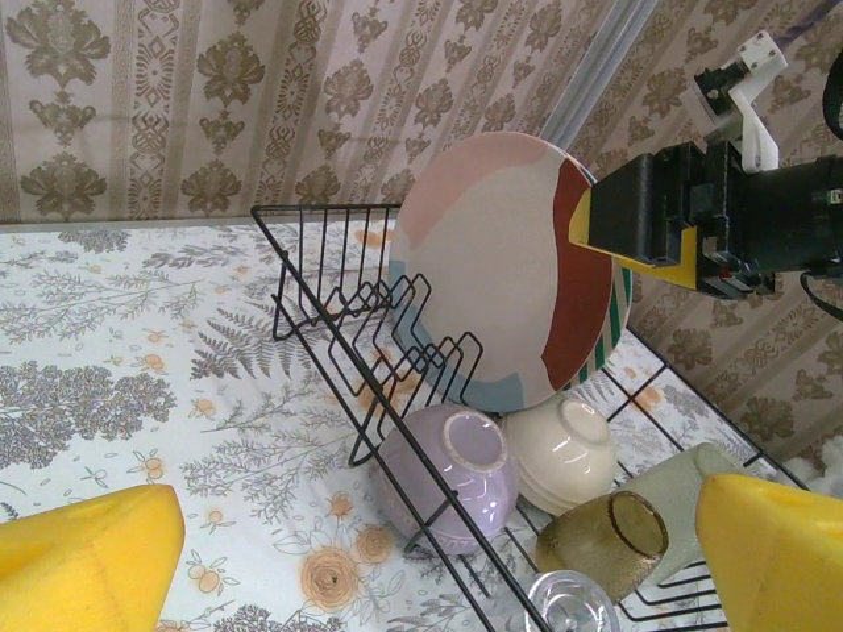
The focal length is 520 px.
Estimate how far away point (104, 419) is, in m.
0.366
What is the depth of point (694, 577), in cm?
48.4
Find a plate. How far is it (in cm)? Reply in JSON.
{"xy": [481, 224], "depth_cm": 47.2}
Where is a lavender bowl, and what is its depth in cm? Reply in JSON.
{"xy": [464, 444], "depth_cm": 36.7}
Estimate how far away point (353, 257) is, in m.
0.639
